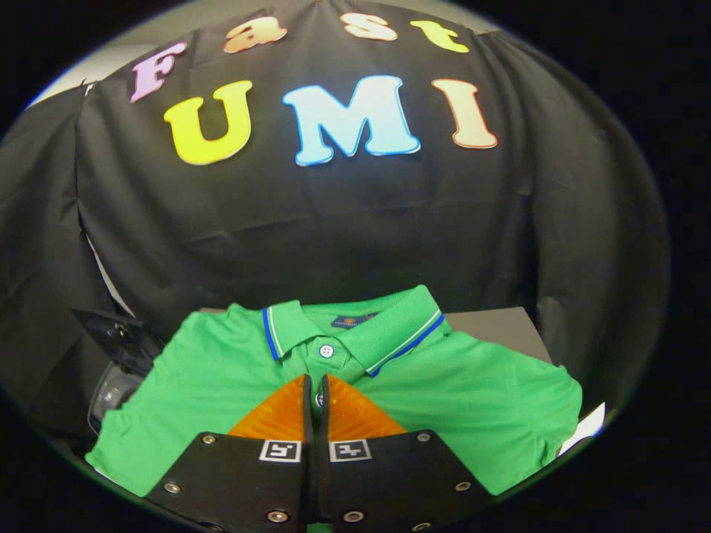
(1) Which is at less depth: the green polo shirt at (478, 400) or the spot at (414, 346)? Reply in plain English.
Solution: I'd say the green polo shirt at (478, 400).
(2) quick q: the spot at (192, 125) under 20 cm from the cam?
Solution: no
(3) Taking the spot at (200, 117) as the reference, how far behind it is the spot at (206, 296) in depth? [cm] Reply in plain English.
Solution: Depth difference is 28.5 cm.
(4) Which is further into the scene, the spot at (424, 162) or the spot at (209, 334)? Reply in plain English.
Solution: Farther: the spot at (424, 162)
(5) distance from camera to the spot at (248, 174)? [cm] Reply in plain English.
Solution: Close to 62.7 cm.
